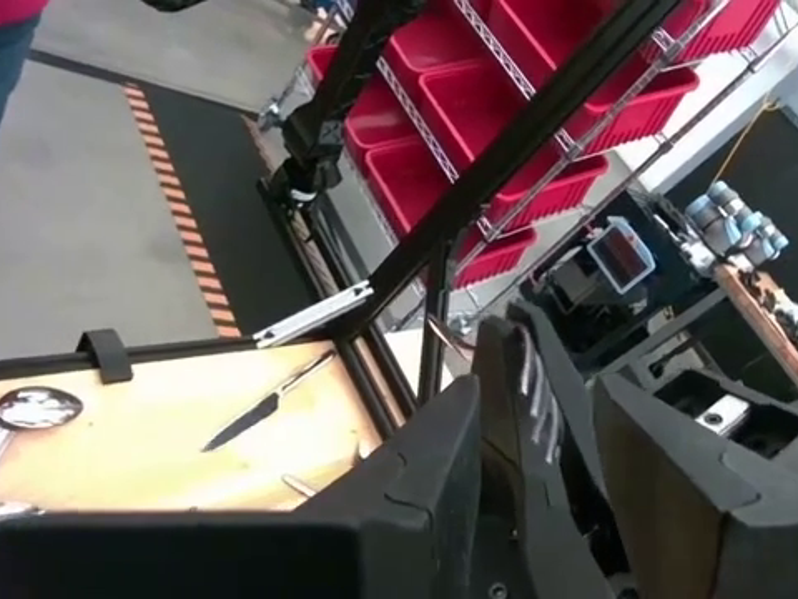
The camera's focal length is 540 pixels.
The fingertips would come level with the slim strip at (532, 403) after a forward move of 20 mm.
